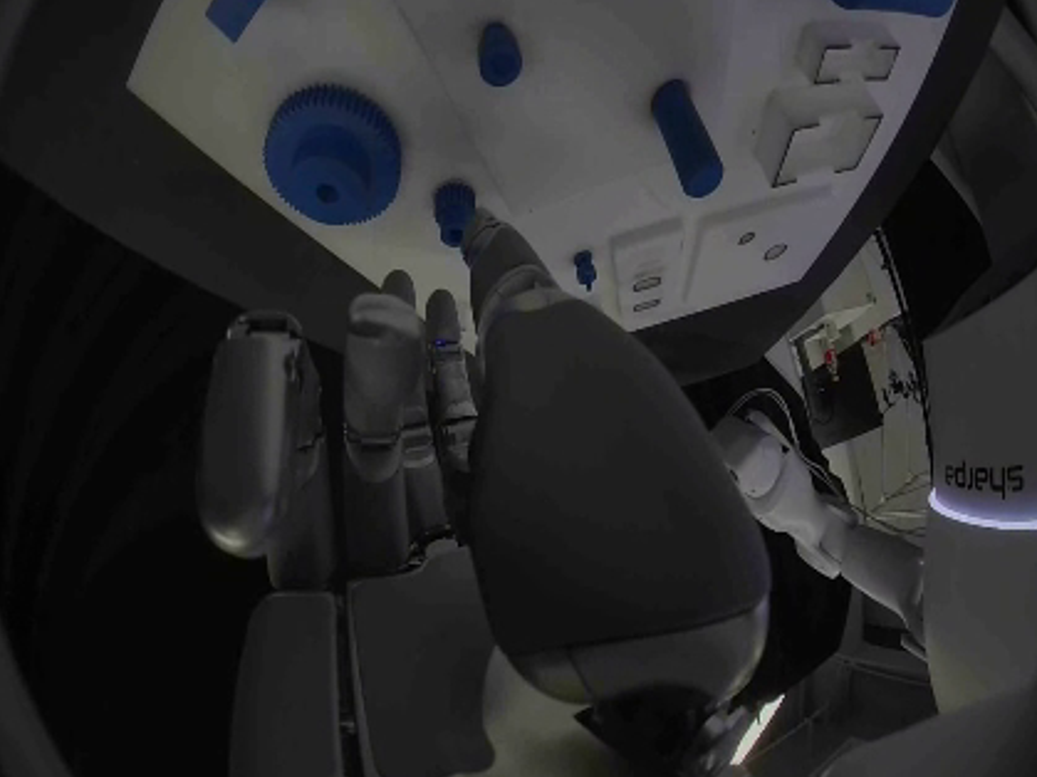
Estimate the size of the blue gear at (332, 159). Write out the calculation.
True size ≈ 5.1 cm
Endpoints: (332, 85), (332, 223)
Apparent size = 223 − 85 = 138 px
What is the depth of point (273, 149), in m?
0.105
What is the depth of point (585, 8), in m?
0.085
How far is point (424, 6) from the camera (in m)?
0.078
